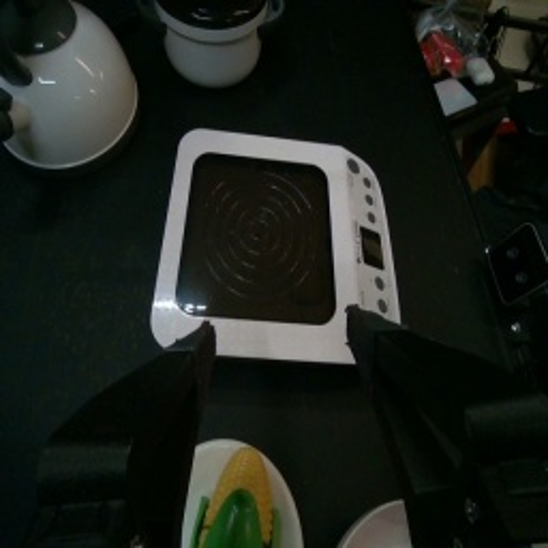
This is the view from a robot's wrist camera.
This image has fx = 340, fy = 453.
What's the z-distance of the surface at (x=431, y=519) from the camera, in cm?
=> Depth: 9.8 centimeters.
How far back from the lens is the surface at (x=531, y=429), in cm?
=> I'd say 7.2 centimeters.
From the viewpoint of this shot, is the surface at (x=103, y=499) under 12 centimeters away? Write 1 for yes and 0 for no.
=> 1
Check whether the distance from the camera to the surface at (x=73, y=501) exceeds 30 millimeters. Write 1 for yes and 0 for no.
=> 1
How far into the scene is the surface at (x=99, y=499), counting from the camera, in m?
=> 0.069 meters from the camera.
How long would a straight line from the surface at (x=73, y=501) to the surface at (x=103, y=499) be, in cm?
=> roughly 0.6 centimeters
